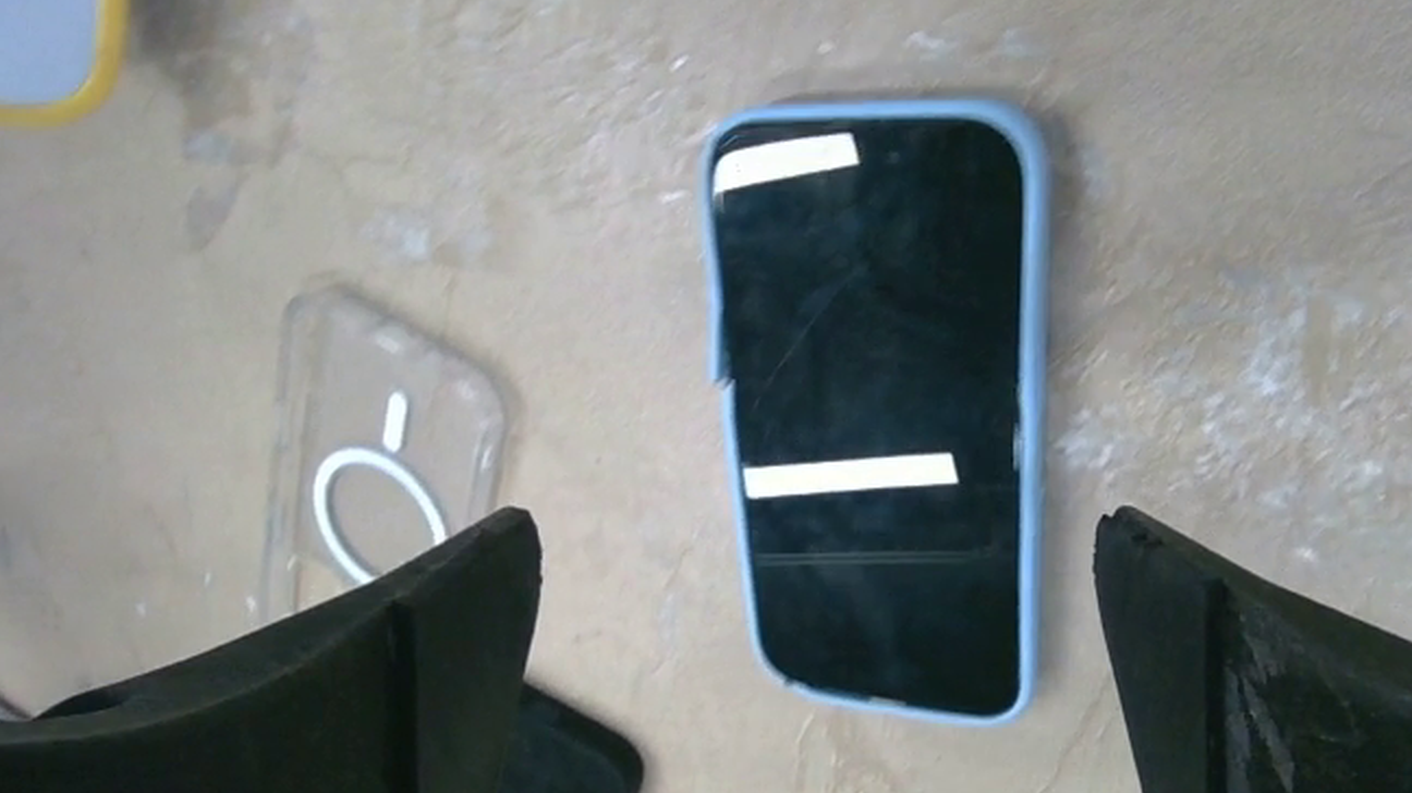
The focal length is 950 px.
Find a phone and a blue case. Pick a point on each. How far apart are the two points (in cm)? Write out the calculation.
Phone: pixel (877, 197), depth ≈ 19.7 cm
Blue case: pixel (999, 114), depth ≈ 18.3 cm
Gap in the image plane ≈ 2.6 cm
Depth gap = 19.7 - 18.3 = 1.4 cm
Total distance = √(gap in the image plane² + depth gap²) = √(2.6² + 1.4²) = 3.0 cm
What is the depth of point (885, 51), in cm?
19.8
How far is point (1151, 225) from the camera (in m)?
0.19
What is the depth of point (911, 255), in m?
0.20
